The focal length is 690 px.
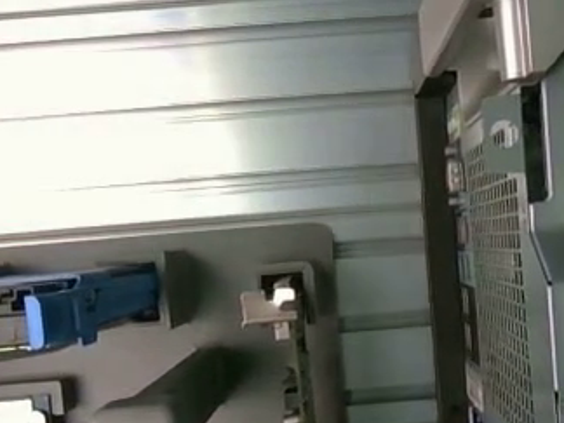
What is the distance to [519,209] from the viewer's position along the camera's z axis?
8.61 inches

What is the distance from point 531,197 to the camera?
210 millimetres

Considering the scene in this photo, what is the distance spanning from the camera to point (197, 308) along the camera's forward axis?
36.9cm

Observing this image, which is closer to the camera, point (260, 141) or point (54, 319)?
point (54, 319)

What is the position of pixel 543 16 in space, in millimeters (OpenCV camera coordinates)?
(78, -58, 199)

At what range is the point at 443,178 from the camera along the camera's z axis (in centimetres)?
34.3

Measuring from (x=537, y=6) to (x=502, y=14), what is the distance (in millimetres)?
11

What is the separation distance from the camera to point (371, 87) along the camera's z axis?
0.367 m

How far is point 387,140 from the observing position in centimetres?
36.6

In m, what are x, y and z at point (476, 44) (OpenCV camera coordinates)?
(0.075, -0.065, 0.263)

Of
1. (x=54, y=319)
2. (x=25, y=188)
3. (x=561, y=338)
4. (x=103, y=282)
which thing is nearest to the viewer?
(x=561, y=338)

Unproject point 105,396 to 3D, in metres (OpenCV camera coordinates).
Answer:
(-0.093, 0.098, 0.370)

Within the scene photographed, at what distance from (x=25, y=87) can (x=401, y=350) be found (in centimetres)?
24.6

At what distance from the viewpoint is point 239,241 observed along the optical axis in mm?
369

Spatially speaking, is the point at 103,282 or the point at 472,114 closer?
the point at 103,282

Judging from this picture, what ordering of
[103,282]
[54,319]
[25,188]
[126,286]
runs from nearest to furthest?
[54,319], [103,282], [126,286], [25,188]

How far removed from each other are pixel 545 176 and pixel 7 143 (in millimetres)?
291

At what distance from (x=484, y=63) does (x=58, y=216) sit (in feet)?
0.773

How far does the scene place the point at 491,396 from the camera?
282mm

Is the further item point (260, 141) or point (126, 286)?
point (260, 141)

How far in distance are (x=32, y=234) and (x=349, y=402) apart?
7.63 inches

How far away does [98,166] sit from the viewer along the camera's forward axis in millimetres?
382

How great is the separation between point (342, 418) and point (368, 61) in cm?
19.1
